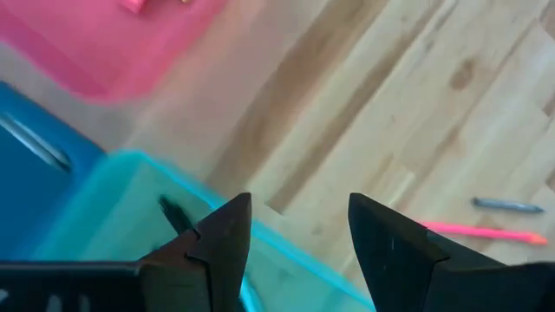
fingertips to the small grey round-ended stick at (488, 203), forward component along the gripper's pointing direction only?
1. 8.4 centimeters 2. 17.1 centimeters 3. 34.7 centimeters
2
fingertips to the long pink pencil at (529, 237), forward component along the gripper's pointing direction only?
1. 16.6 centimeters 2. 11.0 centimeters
1
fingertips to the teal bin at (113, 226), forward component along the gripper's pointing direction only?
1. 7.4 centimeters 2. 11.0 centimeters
2
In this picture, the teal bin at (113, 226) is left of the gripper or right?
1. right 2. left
2
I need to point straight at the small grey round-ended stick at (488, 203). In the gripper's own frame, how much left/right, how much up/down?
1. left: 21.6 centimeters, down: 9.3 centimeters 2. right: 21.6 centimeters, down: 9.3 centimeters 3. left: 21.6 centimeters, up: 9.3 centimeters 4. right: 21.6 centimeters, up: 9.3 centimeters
2
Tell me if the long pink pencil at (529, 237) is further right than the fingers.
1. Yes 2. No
1
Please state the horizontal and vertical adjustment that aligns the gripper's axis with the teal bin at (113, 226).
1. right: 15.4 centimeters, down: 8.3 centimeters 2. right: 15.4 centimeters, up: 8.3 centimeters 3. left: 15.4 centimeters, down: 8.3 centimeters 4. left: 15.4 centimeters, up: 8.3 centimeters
3
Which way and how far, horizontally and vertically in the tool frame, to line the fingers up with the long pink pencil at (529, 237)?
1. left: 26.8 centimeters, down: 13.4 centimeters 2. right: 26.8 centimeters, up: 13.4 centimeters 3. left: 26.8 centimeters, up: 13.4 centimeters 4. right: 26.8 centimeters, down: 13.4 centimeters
4
